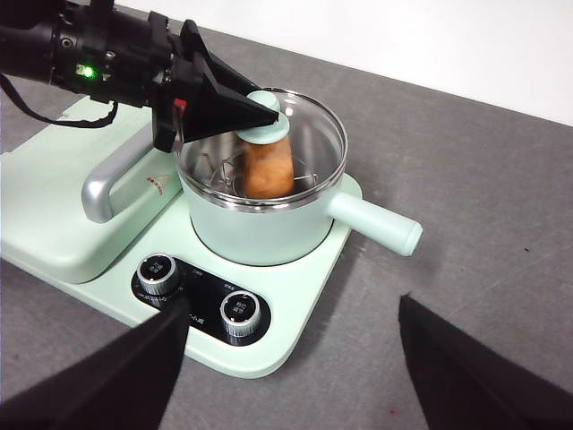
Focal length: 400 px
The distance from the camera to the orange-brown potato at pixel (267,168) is 36.1 cm.
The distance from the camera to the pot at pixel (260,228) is 34.0 cm.
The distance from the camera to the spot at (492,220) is 51.1 cm.
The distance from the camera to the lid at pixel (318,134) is 39.8 cm.
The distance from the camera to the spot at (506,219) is 51.3 cm.
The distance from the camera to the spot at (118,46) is 26.4 cm.
